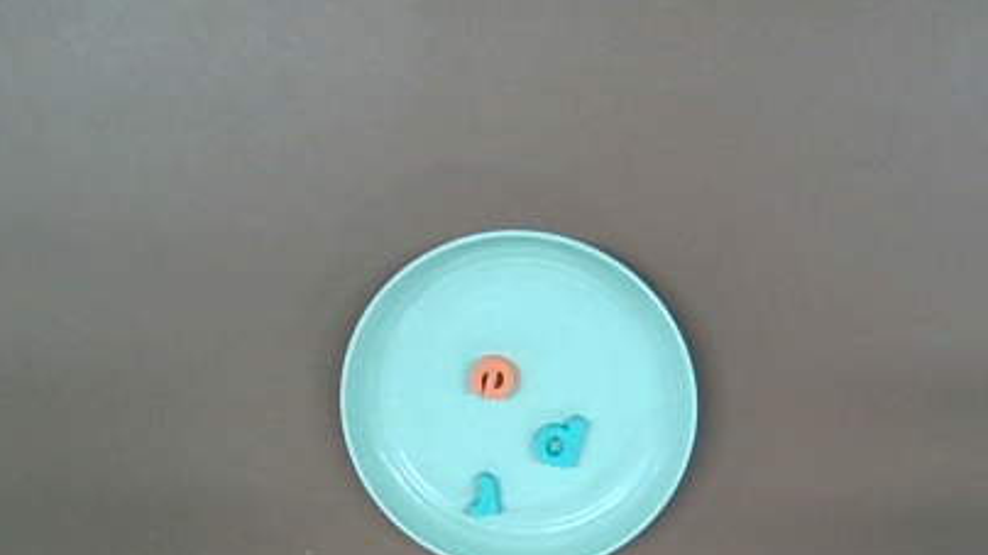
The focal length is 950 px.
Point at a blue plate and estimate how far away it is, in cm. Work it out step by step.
Pixel: (536, 480)
Edges: (341, 403), (695, 403)
Size in pixels = 695 - 341 = 354 px
True size ≈ 19.8 cm
Depth = focal length * true size / size in pixels = 950 * 19.8 / 354 = 53.1 cm
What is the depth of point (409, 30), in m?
0.506
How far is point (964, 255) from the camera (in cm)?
52.4
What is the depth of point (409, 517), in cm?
55.3
